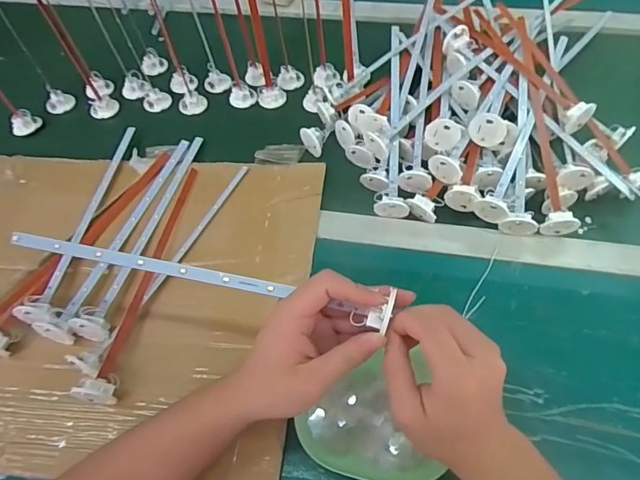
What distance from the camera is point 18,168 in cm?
64.9

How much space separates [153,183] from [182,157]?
0.052 metres

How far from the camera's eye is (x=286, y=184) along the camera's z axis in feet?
1.883

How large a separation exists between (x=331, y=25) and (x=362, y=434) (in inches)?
21.14

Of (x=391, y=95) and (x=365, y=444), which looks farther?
(x=391, y=95)

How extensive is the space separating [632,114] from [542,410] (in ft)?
1.385

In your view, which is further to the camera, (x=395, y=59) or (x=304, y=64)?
(x=304, y=64)

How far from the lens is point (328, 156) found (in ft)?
2.010

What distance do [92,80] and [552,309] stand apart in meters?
0.697

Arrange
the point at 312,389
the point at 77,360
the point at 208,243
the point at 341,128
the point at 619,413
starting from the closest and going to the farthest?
the point at 312,389, the point at 619,413, the point at 77,360, the point at 208,243, the point at 341,128

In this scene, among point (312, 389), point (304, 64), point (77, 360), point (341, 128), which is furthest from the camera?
point (304, 64)

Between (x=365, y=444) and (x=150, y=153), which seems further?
(x=150, y=153)

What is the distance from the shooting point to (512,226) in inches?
19.04

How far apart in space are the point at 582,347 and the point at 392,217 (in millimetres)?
236

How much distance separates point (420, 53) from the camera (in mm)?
615

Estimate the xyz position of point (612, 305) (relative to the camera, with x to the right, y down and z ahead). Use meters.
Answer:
(0.290, 0.065, 0.439)

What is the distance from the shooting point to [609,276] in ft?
1.504

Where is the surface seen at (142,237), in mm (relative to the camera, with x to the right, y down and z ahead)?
(-204, -2, 552)

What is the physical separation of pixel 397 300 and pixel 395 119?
30.2cm

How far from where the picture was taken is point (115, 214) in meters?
0.580

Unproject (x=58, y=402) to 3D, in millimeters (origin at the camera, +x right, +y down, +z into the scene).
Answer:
(-249, 156, 449)

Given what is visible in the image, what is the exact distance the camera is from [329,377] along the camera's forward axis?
1.023 feet

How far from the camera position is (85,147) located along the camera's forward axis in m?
0.828
